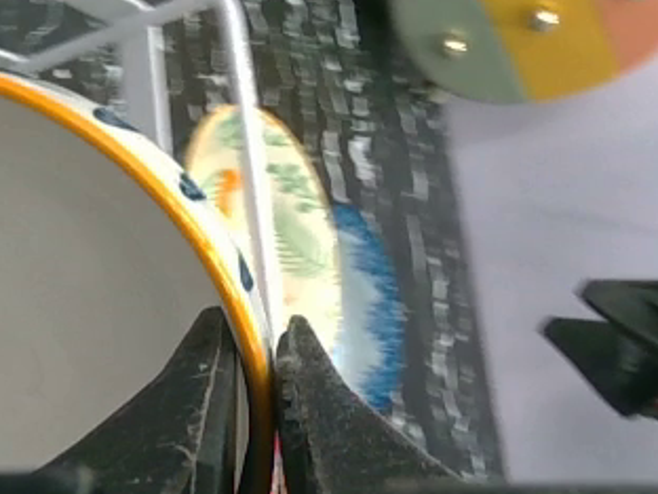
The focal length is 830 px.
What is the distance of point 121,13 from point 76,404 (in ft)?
0.401

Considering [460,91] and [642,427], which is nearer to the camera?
[460,91]

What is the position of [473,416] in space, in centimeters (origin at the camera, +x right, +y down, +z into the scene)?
(13.1, 15.5, 77.2)

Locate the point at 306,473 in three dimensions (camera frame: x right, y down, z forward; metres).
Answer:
(-0.002, 0.021, 0.078)

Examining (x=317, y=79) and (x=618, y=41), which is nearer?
(x=317, y=79)

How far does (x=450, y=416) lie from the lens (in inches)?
28.33

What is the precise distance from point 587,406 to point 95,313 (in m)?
0.772

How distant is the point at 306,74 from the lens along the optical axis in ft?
1.925

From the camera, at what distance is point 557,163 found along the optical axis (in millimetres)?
878

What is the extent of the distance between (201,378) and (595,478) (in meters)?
0.818

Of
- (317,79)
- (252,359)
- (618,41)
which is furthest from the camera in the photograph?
(618,41)

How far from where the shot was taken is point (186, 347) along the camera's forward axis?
0.120 meters

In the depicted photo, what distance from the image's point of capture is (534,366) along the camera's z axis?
87.4 cm

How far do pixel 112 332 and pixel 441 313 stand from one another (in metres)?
0.608

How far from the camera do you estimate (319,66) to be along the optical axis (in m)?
0.609

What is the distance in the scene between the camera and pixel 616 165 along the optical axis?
854mm

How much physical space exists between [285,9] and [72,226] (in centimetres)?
45.8

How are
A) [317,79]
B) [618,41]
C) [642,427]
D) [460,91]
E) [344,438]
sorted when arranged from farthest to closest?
[642,427] > [460,91] > [618,41] > [317,79] > [344,438]

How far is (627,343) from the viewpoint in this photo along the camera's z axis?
56.6 cm

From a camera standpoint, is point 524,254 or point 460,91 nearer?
point 460,91

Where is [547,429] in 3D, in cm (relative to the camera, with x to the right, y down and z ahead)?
(22.1, 18.6, 86.5)

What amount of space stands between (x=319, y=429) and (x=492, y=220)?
2.727 feet

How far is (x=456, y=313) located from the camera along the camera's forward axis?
783 millimetres
